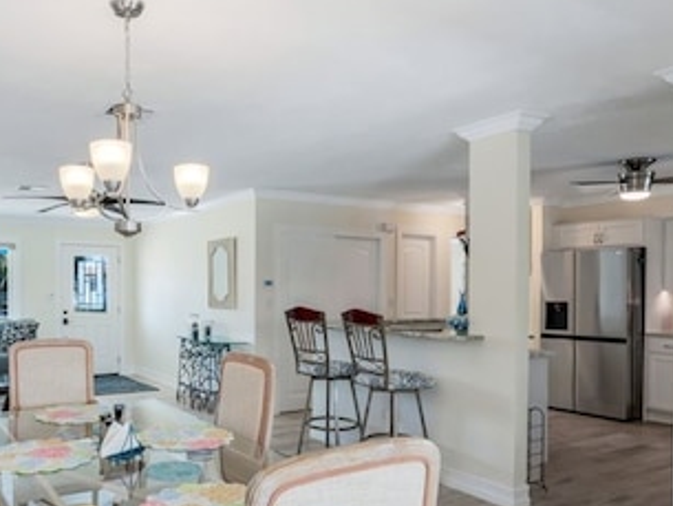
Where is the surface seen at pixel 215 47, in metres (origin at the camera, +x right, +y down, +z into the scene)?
(-0.54, -0.87, 2.64)

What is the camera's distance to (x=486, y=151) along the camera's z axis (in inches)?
162

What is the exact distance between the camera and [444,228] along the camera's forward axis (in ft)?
25.6

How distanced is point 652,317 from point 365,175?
310cm

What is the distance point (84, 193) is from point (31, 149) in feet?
6.27

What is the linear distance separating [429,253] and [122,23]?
5.71 metres

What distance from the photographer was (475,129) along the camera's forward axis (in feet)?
13.5

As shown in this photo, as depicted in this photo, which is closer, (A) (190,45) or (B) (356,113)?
(A) (190,45)

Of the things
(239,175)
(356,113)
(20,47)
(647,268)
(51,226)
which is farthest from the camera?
(51,226)

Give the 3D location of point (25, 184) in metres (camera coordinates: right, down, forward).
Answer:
(-2.99, -0.66, 5.49)

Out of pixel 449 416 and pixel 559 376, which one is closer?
pixel 449 416

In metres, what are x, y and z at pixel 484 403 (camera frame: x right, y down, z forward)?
(0.89, 0.95, 3.98)

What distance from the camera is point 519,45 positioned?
282 centimetres

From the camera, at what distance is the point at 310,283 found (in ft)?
21.5

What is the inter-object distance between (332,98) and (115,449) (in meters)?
2.18

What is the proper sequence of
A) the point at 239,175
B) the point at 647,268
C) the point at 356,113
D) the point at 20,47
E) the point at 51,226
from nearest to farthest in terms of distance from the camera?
1. the point at 20,47
2. the point at 356,113
3. the point at 239,175
4. the point at 647,268
5. the point at 51,226

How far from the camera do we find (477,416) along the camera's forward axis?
4012 mm

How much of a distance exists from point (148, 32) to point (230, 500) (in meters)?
1.82

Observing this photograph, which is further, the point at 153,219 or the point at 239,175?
the point at 153,219

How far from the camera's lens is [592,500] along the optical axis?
3964 mm

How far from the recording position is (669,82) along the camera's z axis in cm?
332

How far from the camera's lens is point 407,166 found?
5.28m

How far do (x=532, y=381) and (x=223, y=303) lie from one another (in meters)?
3.47
